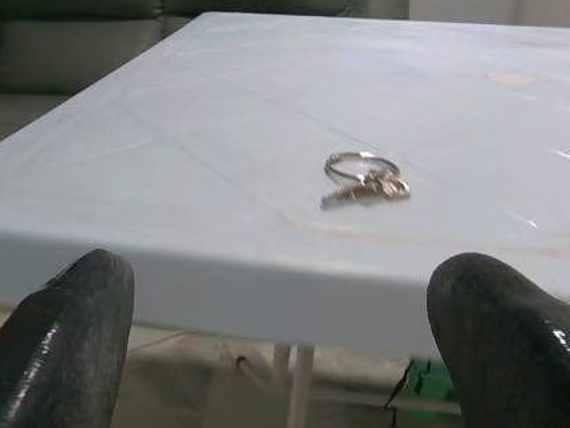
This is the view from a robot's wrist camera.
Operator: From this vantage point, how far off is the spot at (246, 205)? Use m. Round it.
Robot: 0.25 meters
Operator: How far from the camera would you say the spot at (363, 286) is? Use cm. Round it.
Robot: 21 centimeters
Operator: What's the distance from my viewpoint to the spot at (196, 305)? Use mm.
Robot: 215 millimeters
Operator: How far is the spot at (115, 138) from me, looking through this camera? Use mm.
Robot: 326 millimeters
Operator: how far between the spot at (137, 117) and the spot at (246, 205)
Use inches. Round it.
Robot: 6 inches
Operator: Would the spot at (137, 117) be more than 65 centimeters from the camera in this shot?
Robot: nope
